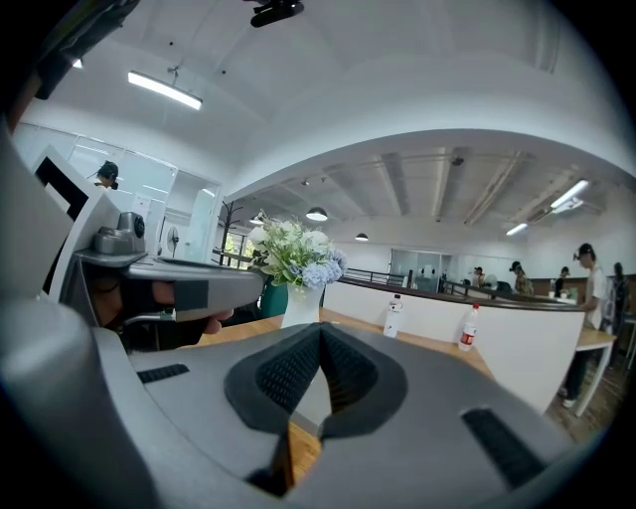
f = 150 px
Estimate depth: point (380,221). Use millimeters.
6079
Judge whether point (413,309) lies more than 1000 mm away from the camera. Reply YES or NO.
NO
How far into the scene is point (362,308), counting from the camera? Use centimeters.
88.1
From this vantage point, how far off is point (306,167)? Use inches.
64.1
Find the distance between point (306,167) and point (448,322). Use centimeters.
190.2
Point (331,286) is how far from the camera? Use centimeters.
102.1
